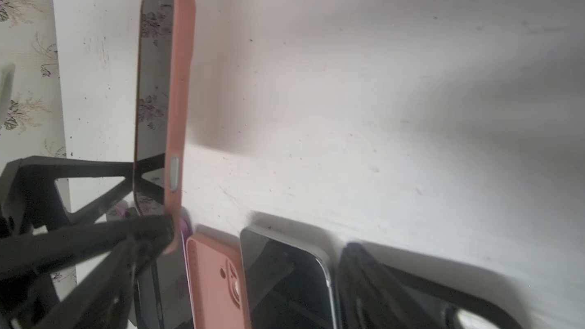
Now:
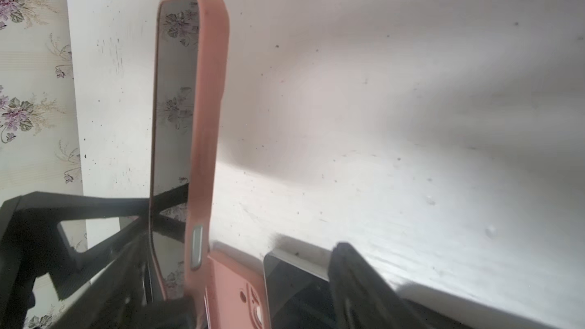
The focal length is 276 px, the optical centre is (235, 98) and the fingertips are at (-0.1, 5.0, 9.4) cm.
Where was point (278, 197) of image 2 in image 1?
[252, 178]
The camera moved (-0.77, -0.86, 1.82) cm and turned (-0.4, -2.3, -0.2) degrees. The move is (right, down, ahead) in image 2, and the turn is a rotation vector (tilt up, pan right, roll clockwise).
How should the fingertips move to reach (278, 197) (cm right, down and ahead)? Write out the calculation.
Same point in image 1: (252, 178)
Lens distortion: small
With the camera's turn undone = (252, 178) rotated by (0.4, 2.3, 0.2) degrees = (263, 176)
Disparity in y = 176 − 197 = -21 px
Pixels from centre = 176 − 98 = 78 px
Depth = (focal length × move down − pixels from centre × move ahead) / disparity = (276 × (-0.86) − 78 × 1.82) / (-21) = (-237.36 − 141.96) / (-21) = -379.32 / (-21) = 18.1 cm
Right of the camera ≈ 2.8 cm
Down from the camera ≈ 6.1 cm
From the fingertips = (right, down, depth) − fingertips = (2.8, 6.1, 18.1) − (-0.1, 5.0, 9.4) = (2.9, 1.1, 8.7) cm
Between the fingers? no
